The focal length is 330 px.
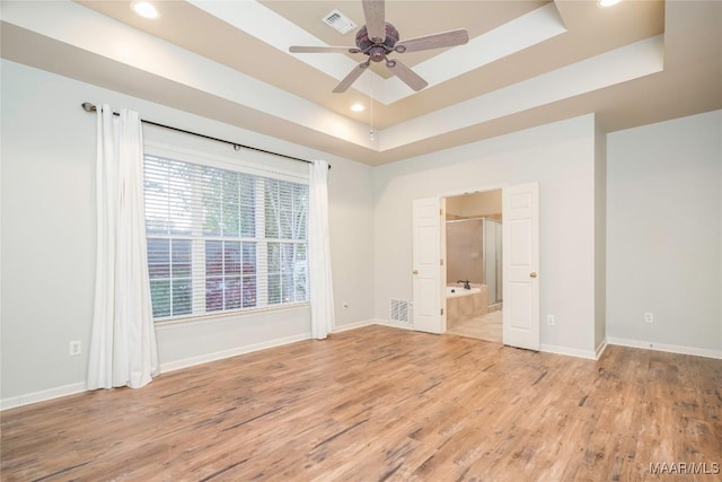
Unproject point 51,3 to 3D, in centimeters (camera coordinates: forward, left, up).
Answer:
(246, 232, 177)

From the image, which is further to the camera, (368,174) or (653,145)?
(368,174)

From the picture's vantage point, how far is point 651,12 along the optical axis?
263cm

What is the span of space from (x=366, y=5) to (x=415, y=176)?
3651 millimetres

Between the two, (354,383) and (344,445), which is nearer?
(344,445)

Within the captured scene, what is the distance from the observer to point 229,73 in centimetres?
343

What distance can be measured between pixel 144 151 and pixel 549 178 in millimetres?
4670

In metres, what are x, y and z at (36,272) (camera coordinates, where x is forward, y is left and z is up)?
(2.80, 2.77, -0.27)

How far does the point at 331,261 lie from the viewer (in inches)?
201

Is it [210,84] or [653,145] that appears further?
[653,145]

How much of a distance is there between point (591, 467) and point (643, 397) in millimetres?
1363

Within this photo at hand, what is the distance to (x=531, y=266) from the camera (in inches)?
163

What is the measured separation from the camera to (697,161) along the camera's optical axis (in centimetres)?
385

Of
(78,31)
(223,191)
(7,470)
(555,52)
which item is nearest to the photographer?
(7,470)

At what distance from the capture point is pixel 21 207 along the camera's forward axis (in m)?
2.76

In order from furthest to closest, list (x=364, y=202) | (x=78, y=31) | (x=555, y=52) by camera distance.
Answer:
(x=364, y=202)
(x=555, y=52)
(x=78, y=31)

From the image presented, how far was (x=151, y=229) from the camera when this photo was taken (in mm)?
3438

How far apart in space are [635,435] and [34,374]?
4.64 metres

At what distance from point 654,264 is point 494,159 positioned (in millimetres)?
2355

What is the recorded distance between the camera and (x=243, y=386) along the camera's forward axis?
3088 millimetres

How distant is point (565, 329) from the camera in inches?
156

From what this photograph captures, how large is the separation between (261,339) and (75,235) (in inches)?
89.7

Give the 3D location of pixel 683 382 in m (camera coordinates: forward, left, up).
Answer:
(3.06, -3.00, -1.31)
